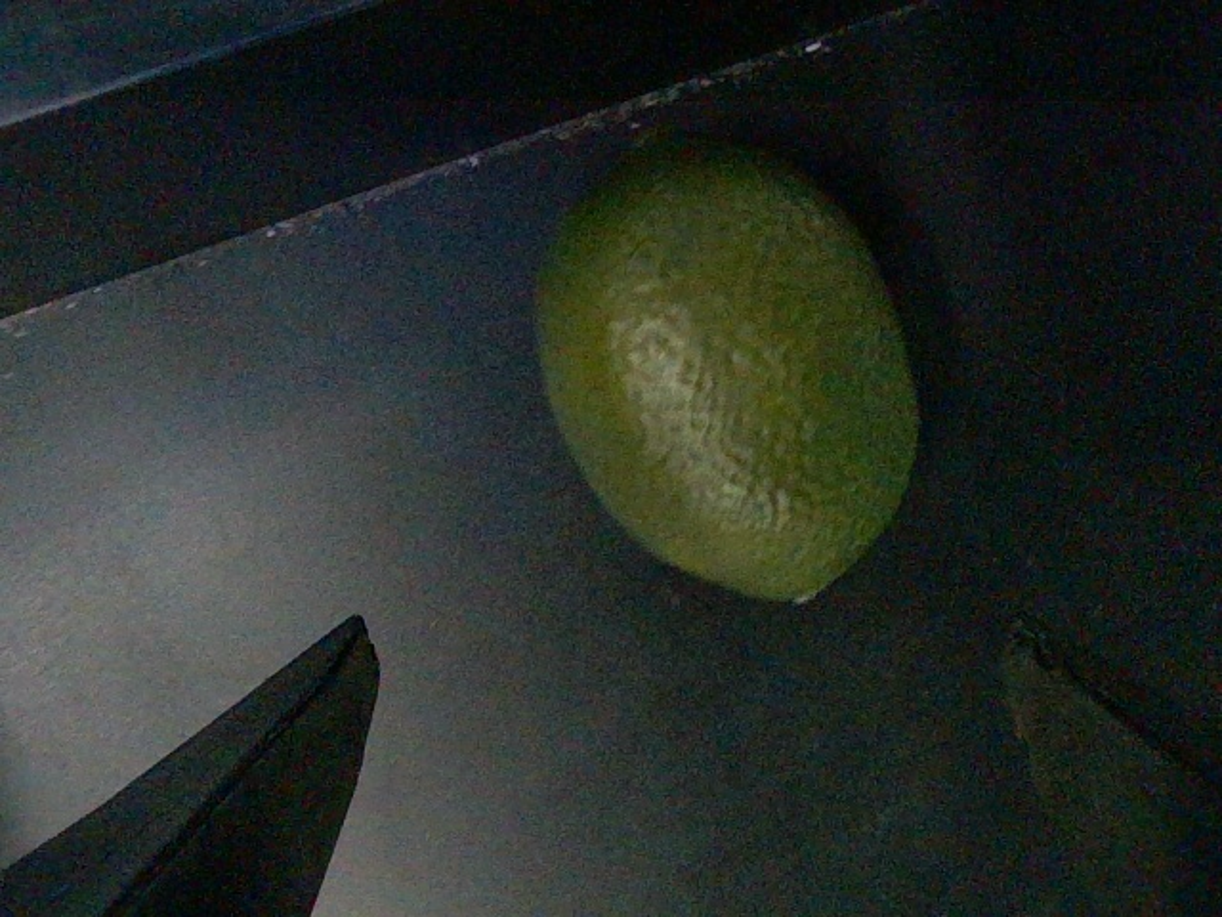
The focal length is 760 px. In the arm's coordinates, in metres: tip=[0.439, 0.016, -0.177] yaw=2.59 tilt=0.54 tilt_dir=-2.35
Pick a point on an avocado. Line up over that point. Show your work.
Avocado: at (726, 373)
Where the gripper would land: (602, 568)
Gap right in the picture ≈ 0.010 m
Gap up in the picture ≈ 0.037 m
Picture right, in the arm's axes = (cos(yaw), sin(yaw)) = (cos(2.59), sin(2.59)) = (-0.852, 0.524)
Picture up, in the arm's axes = (-sin(yaw), cos(yaw)) = (-0.524, -0.852)
Move = gap right · picture right + gap up · picture up = 0.010 · (-0.852, 0.524) + 0.037 · (-0.524, -0.852) = (-0.028, -0.026) m
Target = tip + move = (0.439, 0.016) + (-0.028, -0.026) = (0.411, -0.010) m
Distance to move = √((-0.028)² + (-0.026)²) = 0.038 m
Lined up already (within 0.02 m)? 0.038 ≥ 0.02, so no
